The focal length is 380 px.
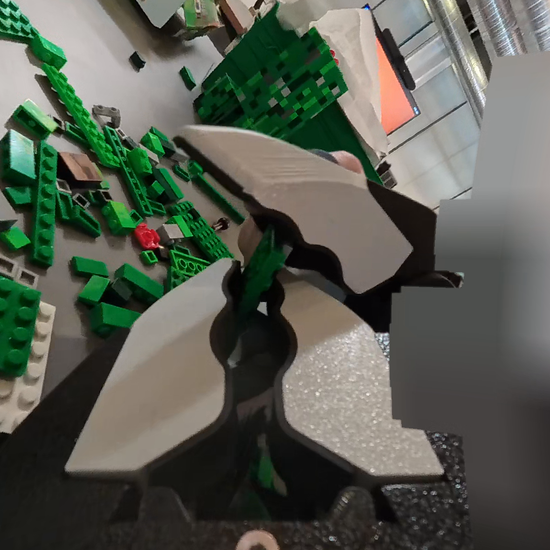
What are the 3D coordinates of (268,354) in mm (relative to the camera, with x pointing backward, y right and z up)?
(-153, -3, -33)

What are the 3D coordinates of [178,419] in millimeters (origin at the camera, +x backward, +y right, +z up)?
(-70, -19, -28)

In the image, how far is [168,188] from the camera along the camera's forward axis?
0.257 m

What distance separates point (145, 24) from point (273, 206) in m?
0.448

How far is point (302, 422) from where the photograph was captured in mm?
71

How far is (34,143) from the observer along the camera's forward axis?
0.176 metres

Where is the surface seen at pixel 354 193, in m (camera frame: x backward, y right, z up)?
(-0.112, 0.023, 0.023)

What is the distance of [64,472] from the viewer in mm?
59

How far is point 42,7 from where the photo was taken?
0.252m

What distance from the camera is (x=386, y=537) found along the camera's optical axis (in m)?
0.050

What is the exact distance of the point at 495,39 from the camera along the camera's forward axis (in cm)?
487.2

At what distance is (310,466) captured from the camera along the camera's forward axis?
6.9cm

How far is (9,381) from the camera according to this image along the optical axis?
10.8 cm
